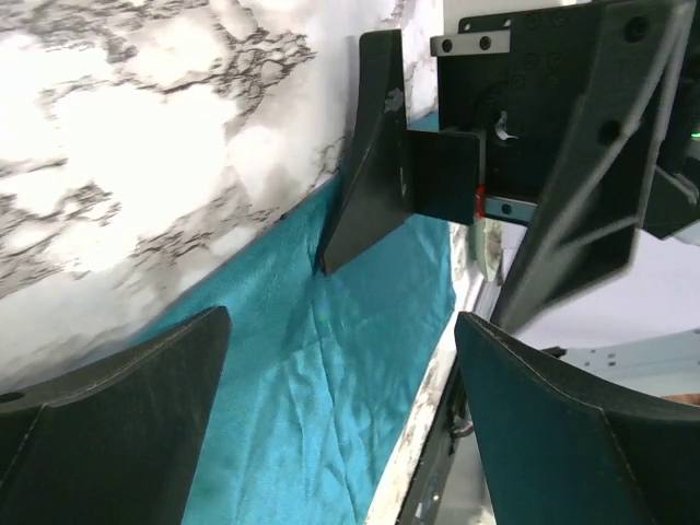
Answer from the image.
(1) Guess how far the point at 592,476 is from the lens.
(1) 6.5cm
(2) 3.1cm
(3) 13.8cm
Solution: 1
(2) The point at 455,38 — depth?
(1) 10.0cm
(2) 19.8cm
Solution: 2
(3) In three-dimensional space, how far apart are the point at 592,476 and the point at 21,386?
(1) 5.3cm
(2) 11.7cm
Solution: 2
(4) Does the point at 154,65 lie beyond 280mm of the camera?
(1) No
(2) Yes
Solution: 1
